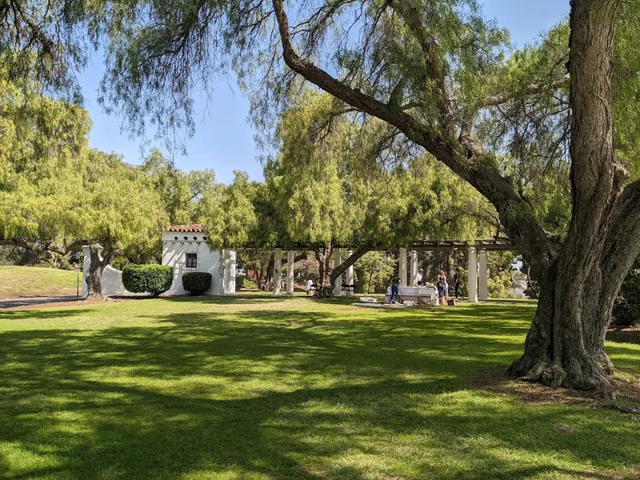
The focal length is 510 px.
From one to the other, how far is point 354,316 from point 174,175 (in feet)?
78.8

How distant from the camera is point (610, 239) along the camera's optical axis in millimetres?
6582

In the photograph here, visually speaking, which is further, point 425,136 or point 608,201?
point 425,136

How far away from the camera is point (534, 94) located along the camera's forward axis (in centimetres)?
916

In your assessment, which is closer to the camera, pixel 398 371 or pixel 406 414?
pixel 406 414

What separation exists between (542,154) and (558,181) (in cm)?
86

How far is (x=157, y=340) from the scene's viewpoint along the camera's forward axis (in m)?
10.4

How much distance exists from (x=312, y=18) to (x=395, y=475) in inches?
322

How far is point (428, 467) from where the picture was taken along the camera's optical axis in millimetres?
3703

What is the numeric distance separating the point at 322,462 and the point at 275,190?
21.3 m

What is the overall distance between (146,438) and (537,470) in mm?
3068

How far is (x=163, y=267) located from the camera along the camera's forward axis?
86.6 feet

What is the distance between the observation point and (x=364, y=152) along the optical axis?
11094mm

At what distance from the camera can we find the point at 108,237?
18828mm

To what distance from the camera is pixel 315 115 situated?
1148 cm

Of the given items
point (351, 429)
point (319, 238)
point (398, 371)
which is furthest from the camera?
point (319, 238)

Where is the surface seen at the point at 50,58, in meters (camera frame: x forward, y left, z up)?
(8.17, 4.32, 2.90)

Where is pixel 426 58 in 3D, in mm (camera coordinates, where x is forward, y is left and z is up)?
(7609, -1578, 2698)

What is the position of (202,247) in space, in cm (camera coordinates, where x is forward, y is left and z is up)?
(2844, 657, -42)

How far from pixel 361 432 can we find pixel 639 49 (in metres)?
6.61

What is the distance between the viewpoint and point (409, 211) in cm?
2303

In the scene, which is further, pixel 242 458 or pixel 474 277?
pixel 474 277

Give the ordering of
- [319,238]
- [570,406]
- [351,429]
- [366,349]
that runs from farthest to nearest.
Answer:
[319,238]
[366,349]
[570,406]
[351,429]
